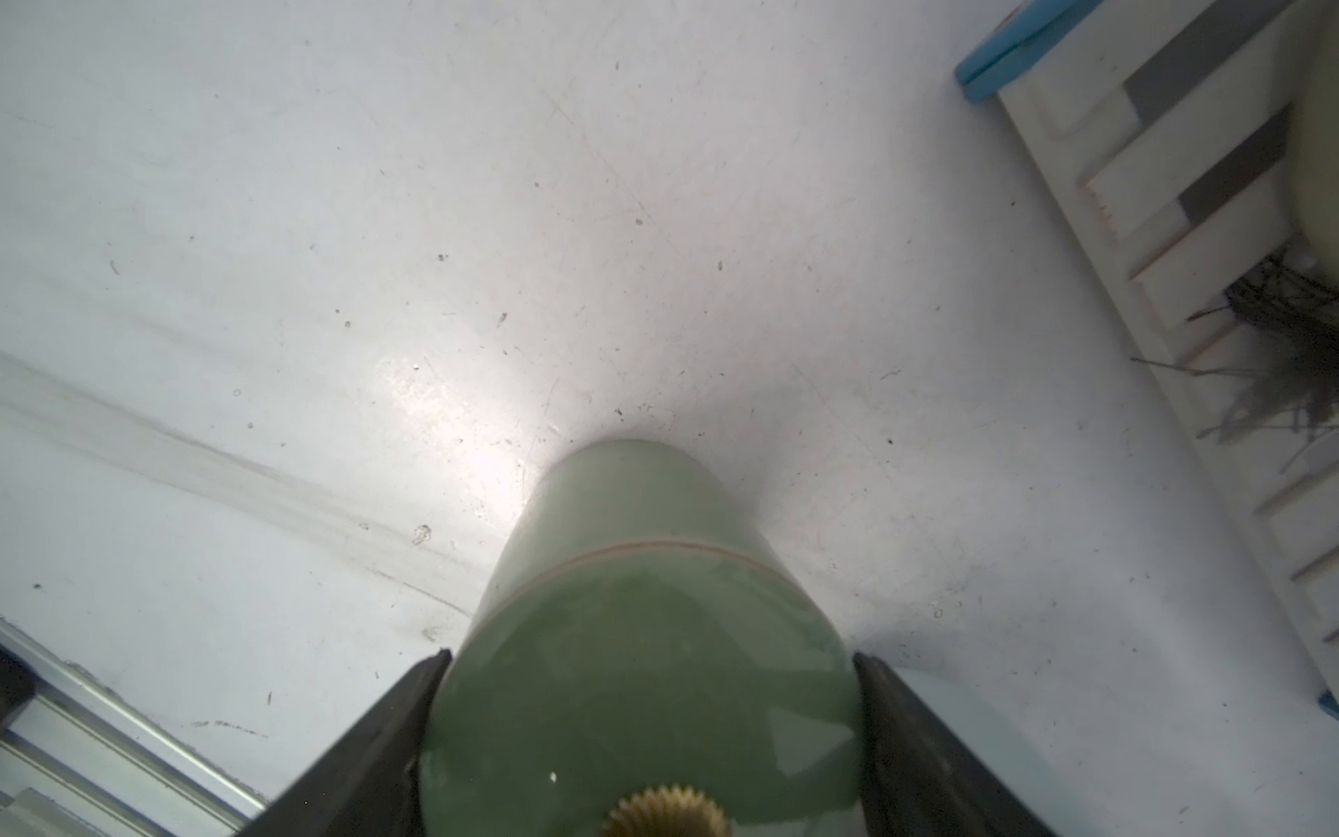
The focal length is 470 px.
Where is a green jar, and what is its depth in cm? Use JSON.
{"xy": [593, 719], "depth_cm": 6.4}
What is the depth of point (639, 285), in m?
0.15
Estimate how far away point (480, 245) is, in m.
0.14
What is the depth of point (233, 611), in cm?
17.0
